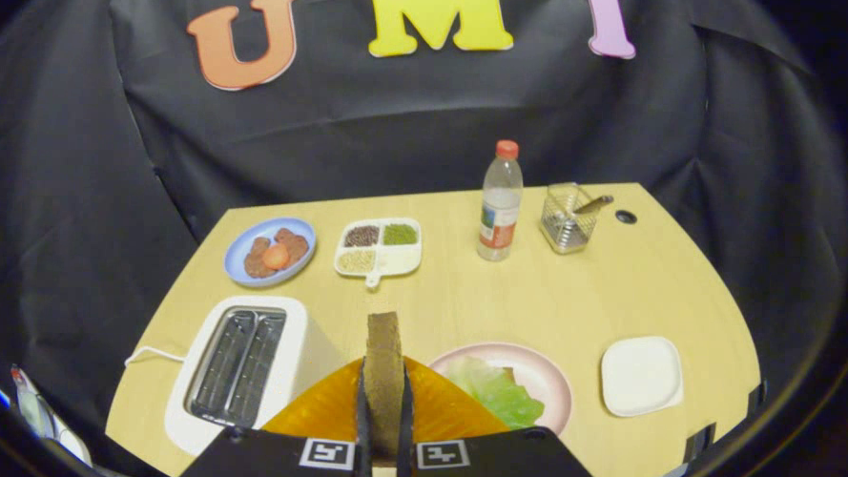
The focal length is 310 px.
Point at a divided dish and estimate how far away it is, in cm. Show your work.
Location: (380, 247)
Edges: (335, 252), (421, 252)
Size in the image = 421 - 335 = 86 px
Actual size ≈ 16.2 cm
Distance from the camera = focal length · actual size / size in the image = 310 · 16.2 / 86 = 58.4 cm
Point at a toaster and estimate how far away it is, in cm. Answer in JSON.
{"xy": [243, 371], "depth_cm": 23.1}
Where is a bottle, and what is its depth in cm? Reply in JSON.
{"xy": [501, 200], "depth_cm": 45.1}
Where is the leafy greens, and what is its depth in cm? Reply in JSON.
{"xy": [495, 389], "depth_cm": 30.1}
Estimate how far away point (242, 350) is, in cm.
25.2
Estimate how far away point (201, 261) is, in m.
0.622
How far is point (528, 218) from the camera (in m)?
0.633
